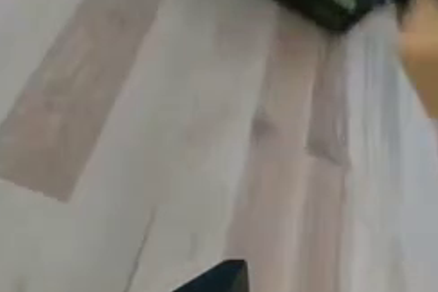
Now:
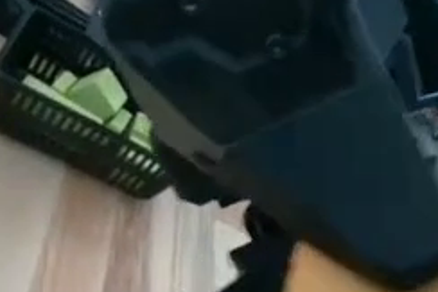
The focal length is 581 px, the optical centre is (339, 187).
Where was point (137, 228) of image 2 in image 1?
[336, 56]
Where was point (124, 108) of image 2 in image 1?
out of view
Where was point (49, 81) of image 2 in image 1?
out of view
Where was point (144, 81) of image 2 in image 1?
moved
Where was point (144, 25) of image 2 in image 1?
moved
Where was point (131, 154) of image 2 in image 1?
out of view
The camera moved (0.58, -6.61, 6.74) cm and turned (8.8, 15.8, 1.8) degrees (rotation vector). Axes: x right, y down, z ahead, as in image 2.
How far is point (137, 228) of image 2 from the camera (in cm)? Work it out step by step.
In image 1: (336, 56)
Lens distortion: small
Without the rotation = (336, 56) rotated by (-8.8, -15.8, -1.8) degrees = (170, 147)
Disparity in y = 147 - 228 = -81 px
Pixels from centre = 147 - 187 = -40 px
Depth = (focal length × move down - pixels from centre × move ahead) / disparity = (581 × (-6.61) - (-40) × 6.74) / (-81) = (-3840.41 - (-269.6)) / (-81) = -3570.81 / (-81) = 44.1 cm
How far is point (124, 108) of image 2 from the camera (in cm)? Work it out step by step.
In image 1: out of view, so can't triangulate
Depth ≈ 48.0 cm
